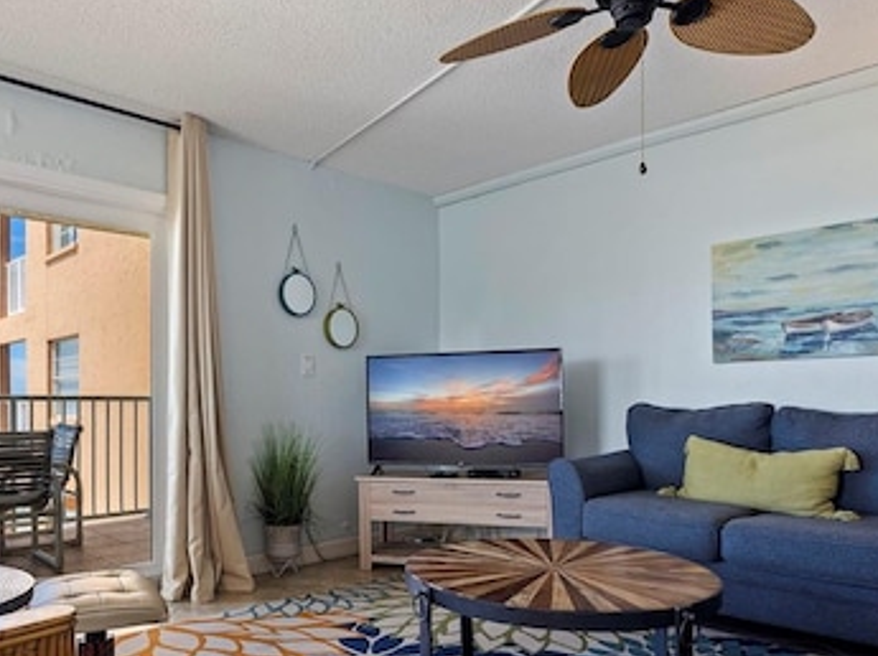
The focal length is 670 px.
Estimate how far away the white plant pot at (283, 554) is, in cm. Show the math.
Edge pixels: (283, 525), (283, 575)
Real size ≈ 28.8 cm
Apparent size = 575 − 525 = 50 px
Depth = focal length × real size / apparent size = 670 × 28.8 / 50 = 385.9 cm
